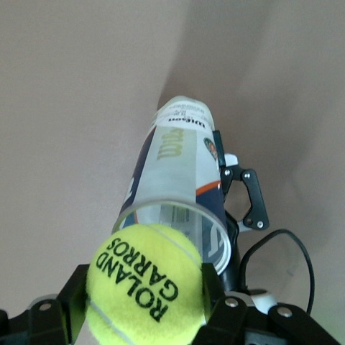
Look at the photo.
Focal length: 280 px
Query: Measure how much further back the surface at x=82, y=247 is relative to the surface at x=139, y=30.
Result: About 0.16m
Query: Measure how much further back the surface at x=256, y=265 is relative to the surface at x=165, y=228.
Result: About 0.33m
Query: Measure how much further back the surface at x=126, y=138 is relative to the surface at x=100, y=52.
Result: About 0.05m
